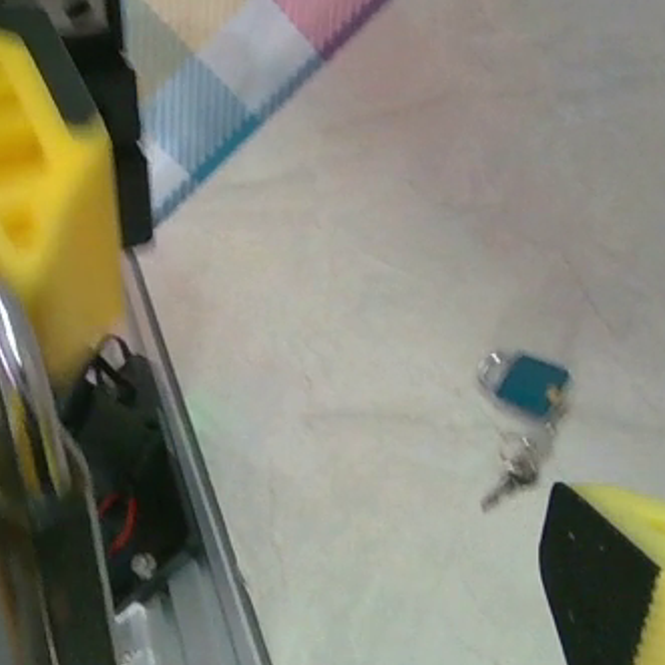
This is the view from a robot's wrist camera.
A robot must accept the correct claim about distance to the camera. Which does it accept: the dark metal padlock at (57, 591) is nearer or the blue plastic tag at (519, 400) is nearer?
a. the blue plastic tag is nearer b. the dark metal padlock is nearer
b

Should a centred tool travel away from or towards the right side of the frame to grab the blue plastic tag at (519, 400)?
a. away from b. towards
b

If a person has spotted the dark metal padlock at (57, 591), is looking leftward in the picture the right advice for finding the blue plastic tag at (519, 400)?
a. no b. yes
a

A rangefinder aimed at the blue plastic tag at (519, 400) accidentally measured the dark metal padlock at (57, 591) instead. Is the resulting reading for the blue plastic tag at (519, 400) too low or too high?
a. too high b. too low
b

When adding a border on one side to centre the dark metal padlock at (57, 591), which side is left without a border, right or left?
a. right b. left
a

